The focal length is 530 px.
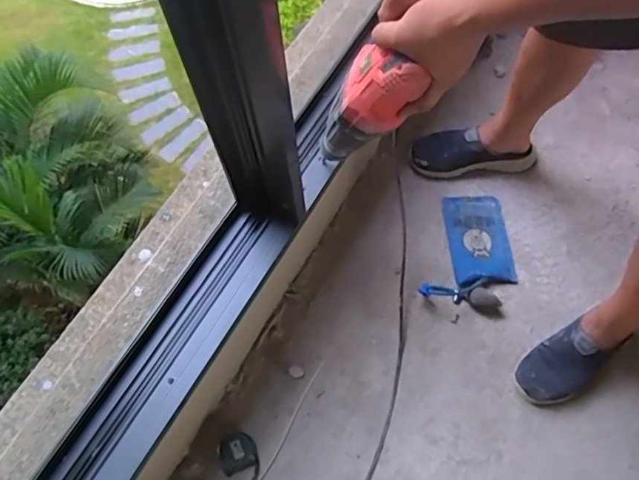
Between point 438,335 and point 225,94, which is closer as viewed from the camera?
point 225,94

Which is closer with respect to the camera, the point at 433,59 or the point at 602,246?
the point at 433,59

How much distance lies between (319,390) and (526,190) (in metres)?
0.624

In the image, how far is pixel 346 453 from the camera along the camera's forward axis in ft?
3.105

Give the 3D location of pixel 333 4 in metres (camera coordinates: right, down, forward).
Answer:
(0.036, -0.582, 1.307)

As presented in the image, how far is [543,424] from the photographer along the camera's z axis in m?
0.943

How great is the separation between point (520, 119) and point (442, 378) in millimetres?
523

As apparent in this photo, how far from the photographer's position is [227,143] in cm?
71.1

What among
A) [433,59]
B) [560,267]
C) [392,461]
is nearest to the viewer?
[433,59]

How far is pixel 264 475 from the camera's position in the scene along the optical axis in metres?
0.938

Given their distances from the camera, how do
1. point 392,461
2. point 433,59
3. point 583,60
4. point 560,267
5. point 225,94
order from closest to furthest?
point 433,59 → point 225,94 → point 583,60 → point 392,461 → point 560,267

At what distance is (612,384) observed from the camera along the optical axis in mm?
952

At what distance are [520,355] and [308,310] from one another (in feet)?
1.387

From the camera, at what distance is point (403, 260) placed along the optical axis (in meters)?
1.067

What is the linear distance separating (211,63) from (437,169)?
2.285 feet

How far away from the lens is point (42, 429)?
2.565ft

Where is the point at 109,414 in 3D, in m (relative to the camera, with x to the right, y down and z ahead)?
(-0.290, 0.241, 0.748)

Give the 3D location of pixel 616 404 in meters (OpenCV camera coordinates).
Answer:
(0.546, 0.303, 0.940)

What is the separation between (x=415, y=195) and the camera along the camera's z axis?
1147 millimetres

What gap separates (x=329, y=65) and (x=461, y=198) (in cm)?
39.6

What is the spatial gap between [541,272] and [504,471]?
1.320 feet

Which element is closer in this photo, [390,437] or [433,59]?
[433,59]

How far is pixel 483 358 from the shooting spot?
1007 mm
